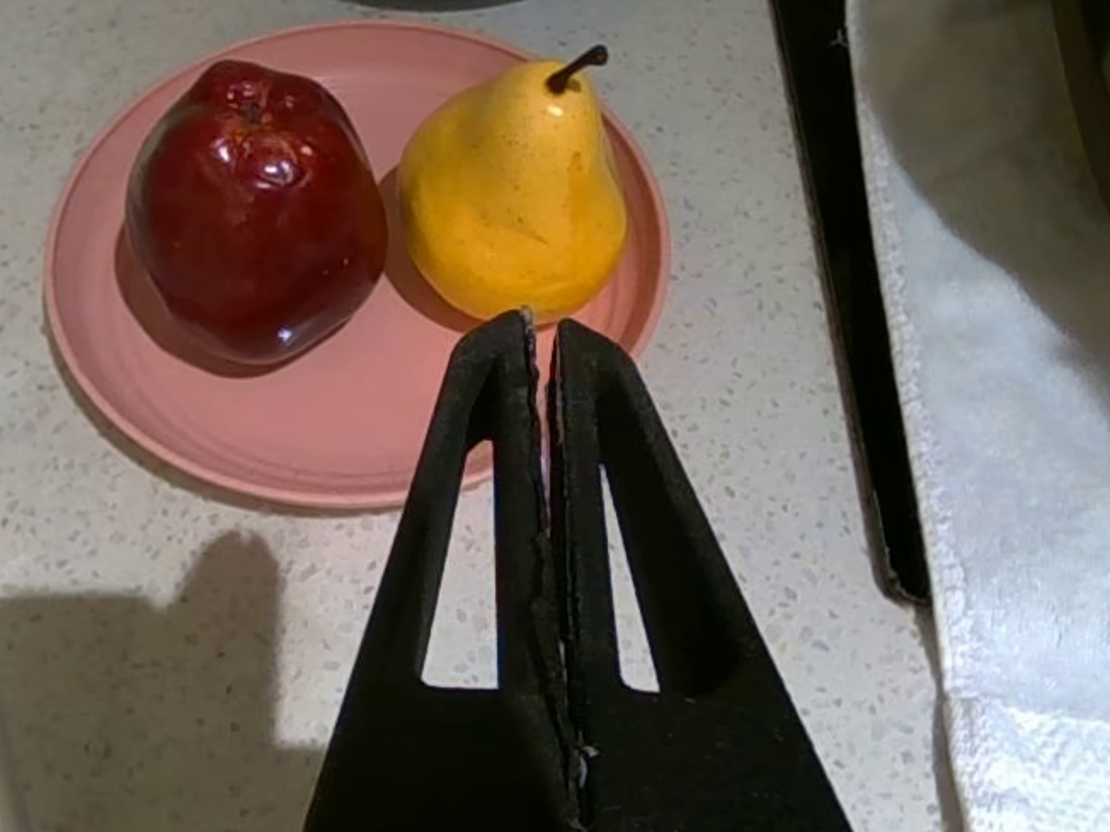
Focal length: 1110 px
How wide should I open the fingers to get around the dark red apple?
=> About 6.6 cm.
Calculate the distance from the dark red apple near column 254, row 223 to the pink plate near column 300, row 436.
=> It's about 6.9 cm.
